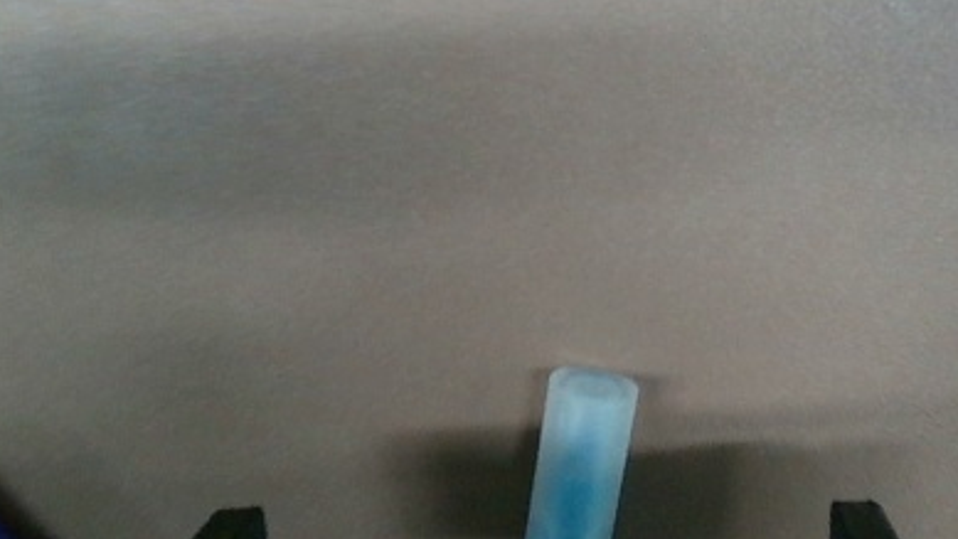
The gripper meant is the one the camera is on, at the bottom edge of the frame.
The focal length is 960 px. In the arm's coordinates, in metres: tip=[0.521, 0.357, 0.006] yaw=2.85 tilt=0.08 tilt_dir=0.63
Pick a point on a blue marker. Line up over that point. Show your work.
Blue marker: at (589, 414)
Going straight down, the gripper lands at: (552, 515)
Error right in the image ≈ 0.006 m
Error up in the image ≈ 0.018 m
Image right, in the arm's axes = (cos(yaw), sin(yaw)) = (cos(2.85), sin(2.85)) = (-0.958, 0.287)
Image up, in the arm's axes = (-sin(yaw), cos(yaw)) = (-0.287, -0.958)
Move = error right × image right + error up × image up = 0.006 × (-0.958, 0.287) + 0.018 × (-0.287, -0.958) = (-0.011, -0.016) m
New position = tip + move = (0.521, 0.357) + (-0.011, -0.016) = (0.510, 0.341) m
Length of the move = √((-0.011)² + (-0.016)²) = 0.019 m
Lined up already (within 0.02 m)? 0.019 < 0.02, so yes
